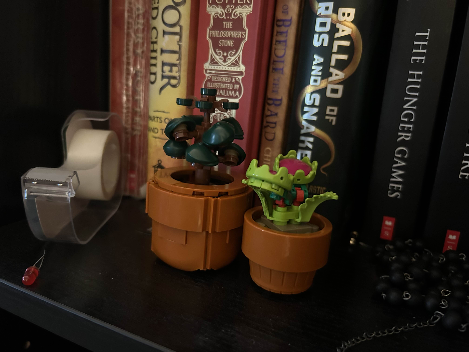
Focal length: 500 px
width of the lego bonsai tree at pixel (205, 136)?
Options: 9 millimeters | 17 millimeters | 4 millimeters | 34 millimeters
34 millimeters
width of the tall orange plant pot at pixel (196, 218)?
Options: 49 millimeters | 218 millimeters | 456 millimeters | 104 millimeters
49 millimeters
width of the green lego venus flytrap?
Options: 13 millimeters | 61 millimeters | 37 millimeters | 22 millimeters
37 millimeters
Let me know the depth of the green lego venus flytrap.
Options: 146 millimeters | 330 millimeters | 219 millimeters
219 millimeters
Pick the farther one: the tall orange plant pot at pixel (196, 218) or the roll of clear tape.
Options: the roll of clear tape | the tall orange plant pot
the roll of clear tape
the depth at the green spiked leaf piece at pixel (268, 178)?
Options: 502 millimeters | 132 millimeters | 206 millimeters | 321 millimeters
206 millimeters
